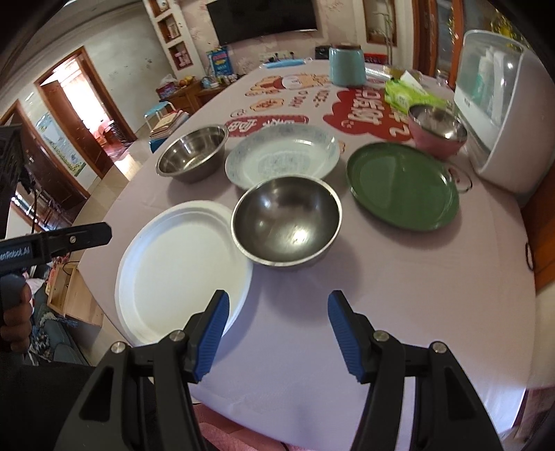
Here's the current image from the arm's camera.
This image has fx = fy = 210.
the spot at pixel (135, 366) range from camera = 0.056 meters
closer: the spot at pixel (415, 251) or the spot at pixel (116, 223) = The spot at pixel (415, 251)
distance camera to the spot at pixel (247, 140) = 0.346 meters
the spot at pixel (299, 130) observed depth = 0.342 meters
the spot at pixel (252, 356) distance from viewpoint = 0.195 meters
